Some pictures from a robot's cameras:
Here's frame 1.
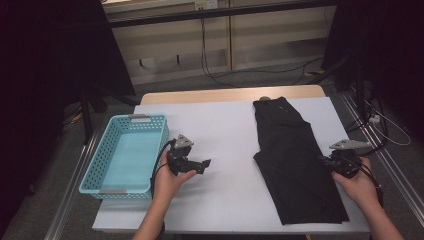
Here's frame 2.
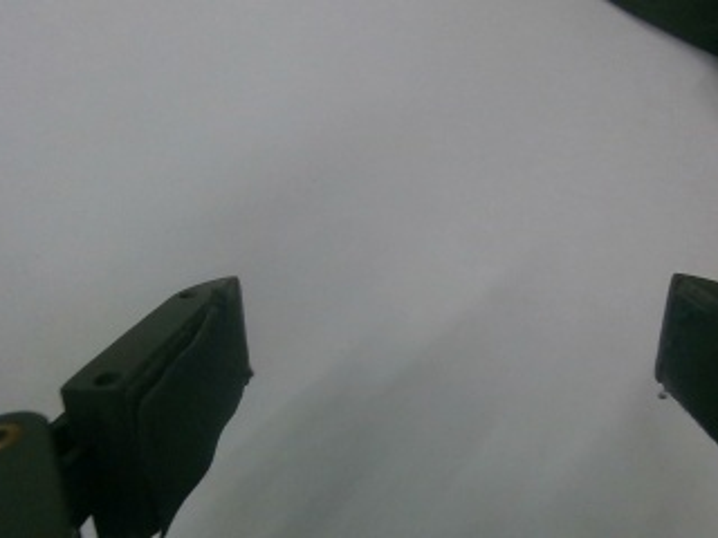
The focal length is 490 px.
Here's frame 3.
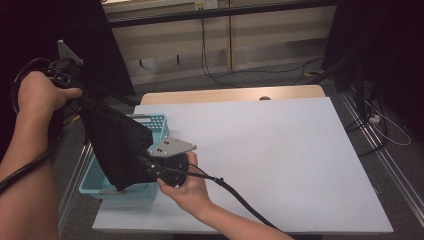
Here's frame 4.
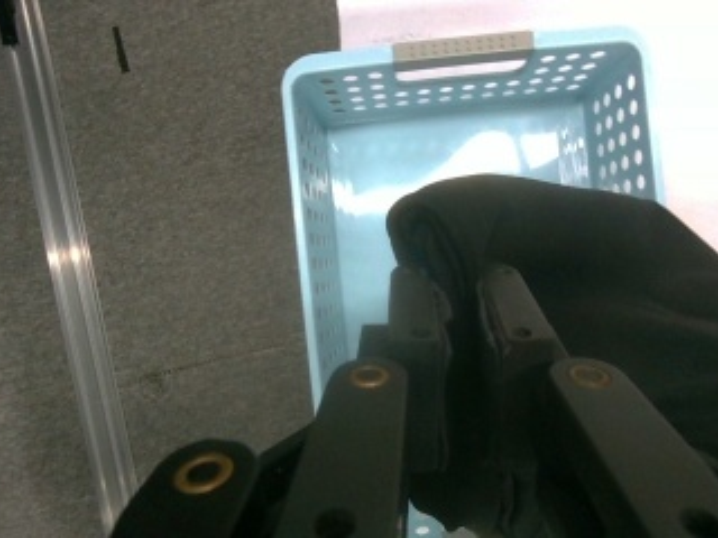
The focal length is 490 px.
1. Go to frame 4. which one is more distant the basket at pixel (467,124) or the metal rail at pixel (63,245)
metal rail
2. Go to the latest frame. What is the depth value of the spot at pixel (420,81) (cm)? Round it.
30
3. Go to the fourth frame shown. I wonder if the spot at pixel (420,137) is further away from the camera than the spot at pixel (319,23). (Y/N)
N
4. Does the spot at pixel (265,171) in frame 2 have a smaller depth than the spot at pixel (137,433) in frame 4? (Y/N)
Y
